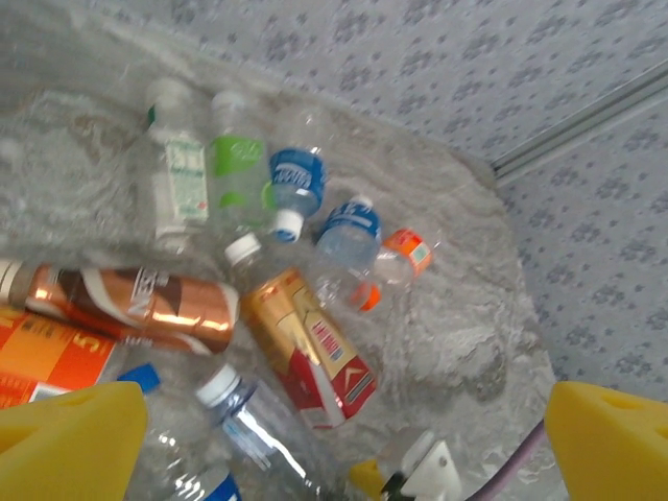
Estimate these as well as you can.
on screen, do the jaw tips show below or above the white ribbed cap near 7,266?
Below
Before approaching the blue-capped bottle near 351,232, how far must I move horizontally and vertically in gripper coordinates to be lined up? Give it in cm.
0.7 cm right and 9.5 cm down
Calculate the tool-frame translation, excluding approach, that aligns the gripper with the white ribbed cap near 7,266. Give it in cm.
22.1 cm left and 5.2 cm down
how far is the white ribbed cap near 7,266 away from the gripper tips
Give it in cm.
28.0 cm
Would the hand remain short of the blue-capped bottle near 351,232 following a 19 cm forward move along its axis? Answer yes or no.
Yes
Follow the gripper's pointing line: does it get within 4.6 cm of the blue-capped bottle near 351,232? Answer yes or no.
No
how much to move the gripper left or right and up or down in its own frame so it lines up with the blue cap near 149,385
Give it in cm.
13.4 cm left and 13.3 cm down
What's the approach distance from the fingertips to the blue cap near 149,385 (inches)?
5.6 in
